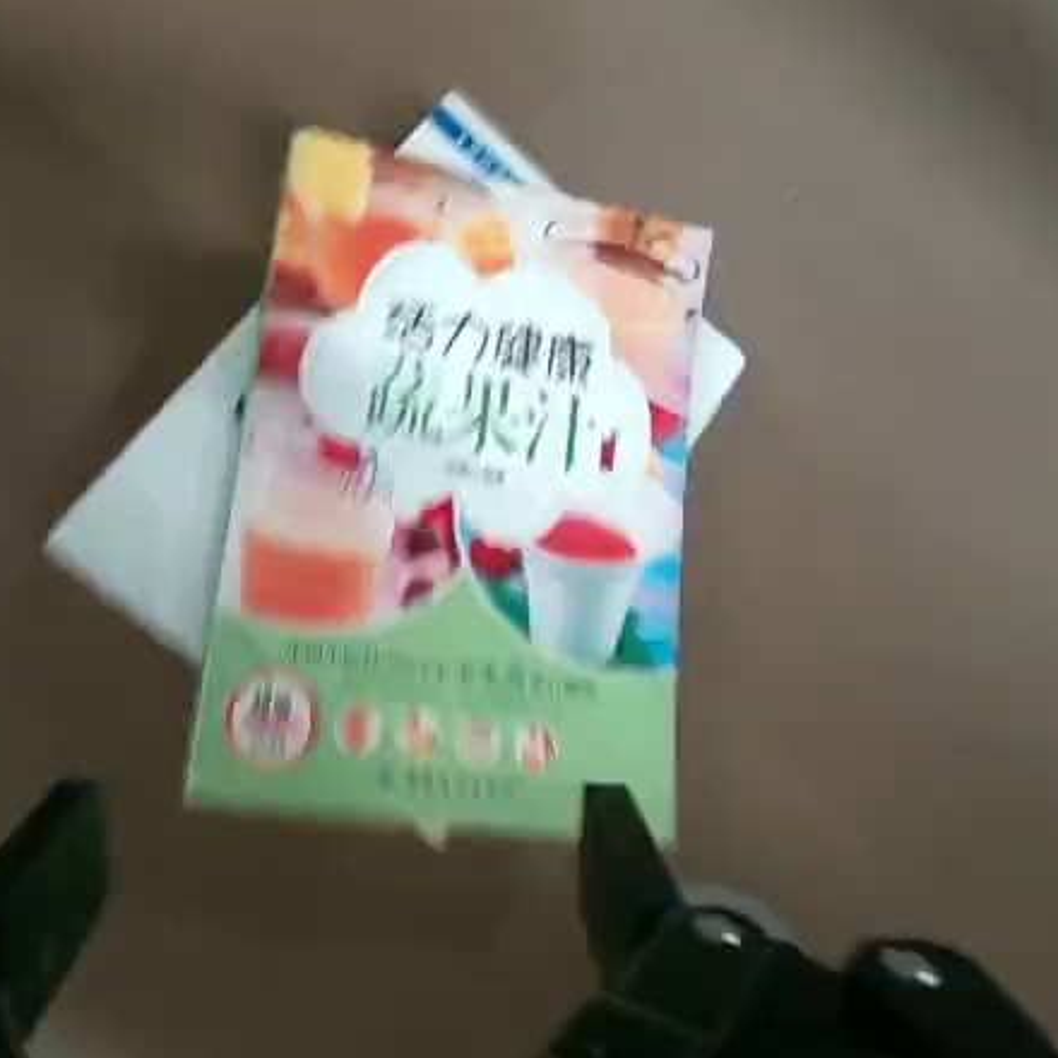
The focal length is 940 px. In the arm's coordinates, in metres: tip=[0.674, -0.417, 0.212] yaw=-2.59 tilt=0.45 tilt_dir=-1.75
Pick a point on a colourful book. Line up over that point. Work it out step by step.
Colourful book: pixel (446, 636)
Spot straight below the gripper: (230, 751)
Error right in the picture ≈ 0.076 m
Error up in the picture ≈ 0.039 m
Picture right, in the arm's axes = (cos(yaw), sin(yaw)) = (cos(-2.59), sin(-2.59)) = (-0.852, -0.524)
Picture up, in the arm's axes = (-sin(yaw), cos(yaw)) = (0.524, -0.852)
Move = error right × picture right + error up × picture up = 0.076 × (-0.852, -0.524) + 0.039 × (0.524, -0.852) = (-0.044, -0.073) m
New position = tip + move = (0.674, -0.417) + (-0.044, -0.073) = (0.630, -0.490) m
Length of the move = √((-0.044)² + (-0.073)²) = 0.085 m
Lined up to begin with (within 0.02 m)? 0.085 ≥ 0.02, so no
